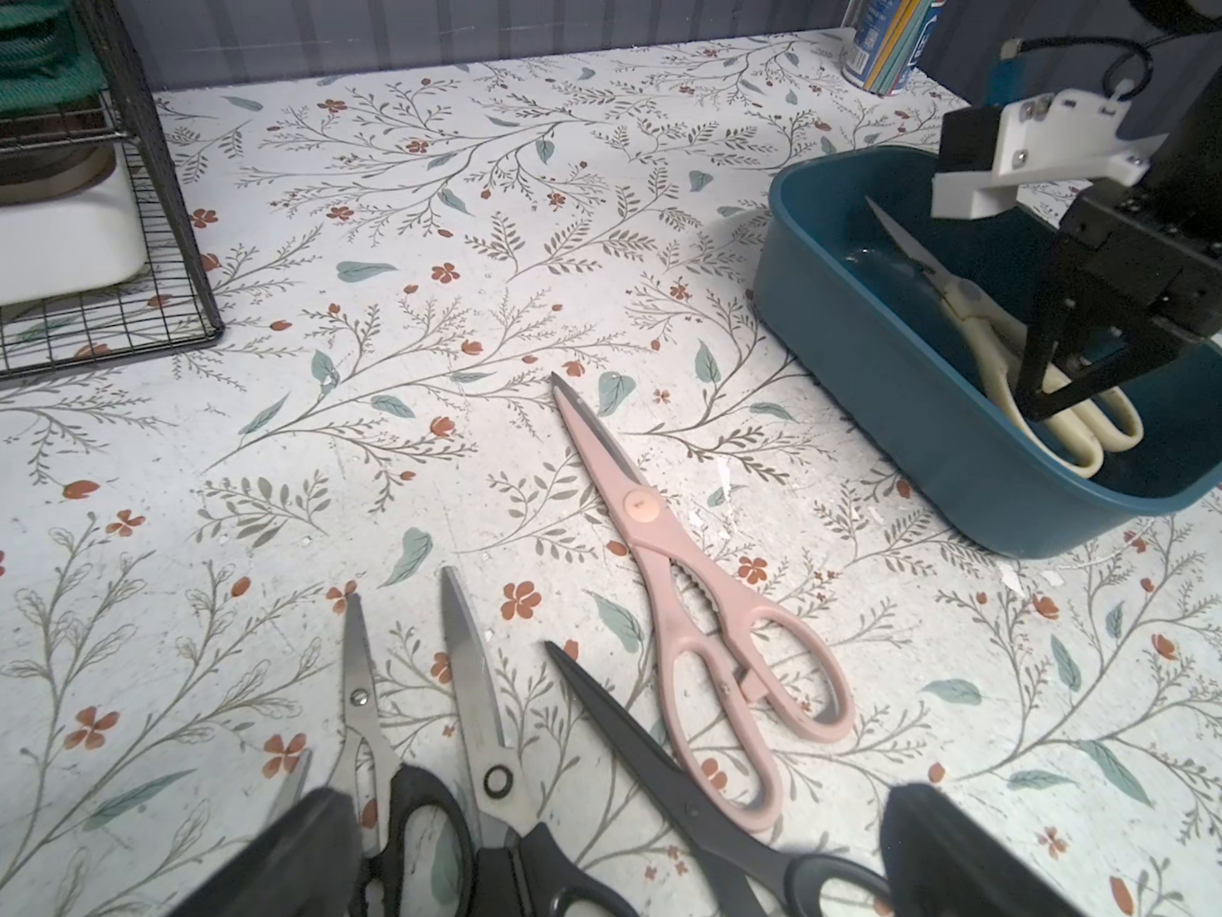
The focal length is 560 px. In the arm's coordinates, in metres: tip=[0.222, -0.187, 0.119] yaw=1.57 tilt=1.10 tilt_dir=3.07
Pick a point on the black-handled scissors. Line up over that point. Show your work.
Black-handled scissors: pixel (507, 828)
Spot straight below the gripper: (574, 867)
Gap right in the image ~ -0.022 m
Gap up in the image ~ 0.010 m
Image right, in the arm's axes = (cos(yaw), sin(yaw)) = (cos(1.57), sin(1.57)) = (0.001, 1.000)
Image up, in the arm's axes = (-sin(yaw), cos(yaw)) = (-1.000, 0.001)
Move = gap right * image right + gap up * image up = -0.022 * (0.001, 1.000) + 0.010 * (-1.000, 0.001) = (-0.010, -0.022) m
Target = tip + move = (0.222, -0.187) + (-0.010, -0.022) = (0.212, -0.209) m
Length of the move = sqrt((-0.010)**2 + (-0.022)**2) = 0.024 m
Lined up to begin with (within 0.02 m)? 0.024 >= 0.02, so no
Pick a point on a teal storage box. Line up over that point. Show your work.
Teal storage box: pixel (851, 345)
Spot straight below the gripper: (574, 867)
Gap right in the image ~ 0.129 m
Gap up in the image ~ 0.204 m
Image right, in the arm's axes = (cos(yaw), sin(yaw)) = (cos(1.57), sin(1.57)) = (0.001, 1.000)
Image up, in the arm's axes = (-sin(yaw), cos(yaw)) = (-1.000, 0.001)
Move = gap right * image right + gap up * image up = 0.129 * (0.001, 1.000) + 0.204 * (-1.000, 0.001) = (-0.204, 0.129) m
Target = tip + move = (0.222, -0.187) + (-0.204, 0.129) = (0.018, -0.058) m
Length of the move = sqrt((-0.204)**2 + 0.129**2) = 0.241 m
Lined up to begin with (within 0.02 m)? 0.241 >= 0.02, so no
